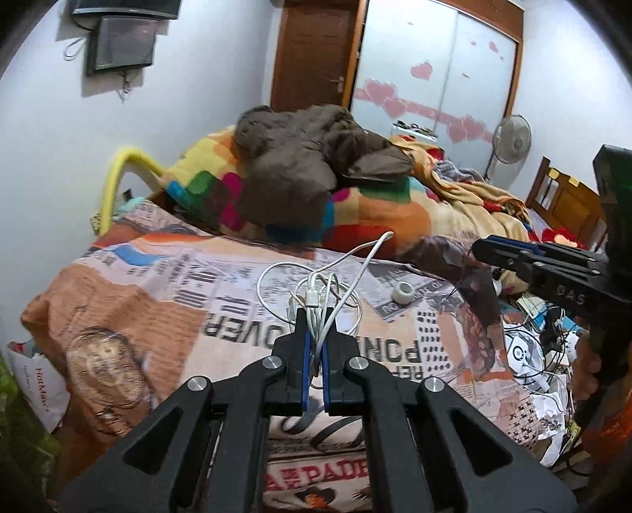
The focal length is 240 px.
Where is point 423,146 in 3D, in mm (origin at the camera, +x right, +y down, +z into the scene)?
(477, -484, 929)

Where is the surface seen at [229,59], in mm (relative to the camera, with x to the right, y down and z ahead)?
(-731, -1649, 1452)

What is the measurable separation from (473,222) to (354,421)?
1.974ft

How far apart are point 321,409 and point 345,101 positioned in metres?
2.166

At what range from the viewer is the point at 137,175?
103.8 cm

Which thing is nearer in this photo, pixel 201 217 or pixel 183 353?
pixel 183 353

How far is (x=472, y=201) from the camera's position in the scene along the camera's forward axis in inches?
26.54

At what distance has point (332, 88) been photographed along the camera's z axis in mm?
2232

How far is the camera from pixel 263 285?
40.7 centimetres

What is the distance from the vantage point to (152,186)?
1.193 metres

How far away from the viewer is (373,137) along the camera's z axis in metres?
0.624

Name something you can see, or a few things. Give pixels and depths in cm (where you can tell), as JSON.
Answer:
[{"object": "cable", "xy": [316, 292]}, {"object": "bed", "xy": [130, 284], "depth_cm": 32.8}]

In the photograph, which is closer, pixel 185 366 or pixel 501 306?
pixel 185 366

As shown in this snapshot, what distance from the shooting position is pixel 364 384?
0.070 metres

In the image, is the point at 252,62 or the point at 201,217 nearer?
the point at 201,217

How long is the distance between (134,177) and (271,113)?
961 mm

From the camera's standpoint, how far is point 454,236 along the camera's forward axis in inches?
21.44

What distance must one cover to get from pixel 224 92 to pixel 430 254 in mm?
2038
